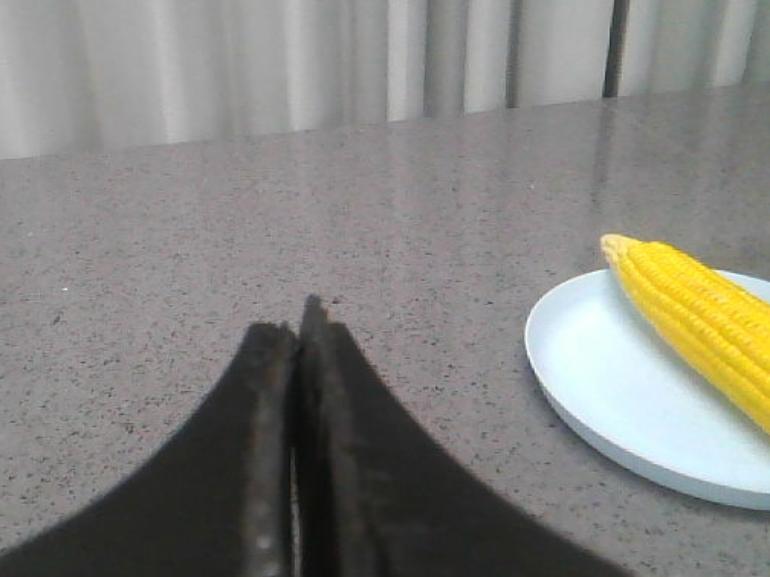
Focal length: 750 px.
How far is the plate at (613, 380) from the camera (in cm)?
38.7
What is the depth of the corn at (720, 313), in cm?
39.2
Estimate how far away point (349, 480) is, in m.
0.075
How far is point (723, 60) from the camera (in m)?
0.844
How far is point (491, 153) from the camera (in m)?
0.716
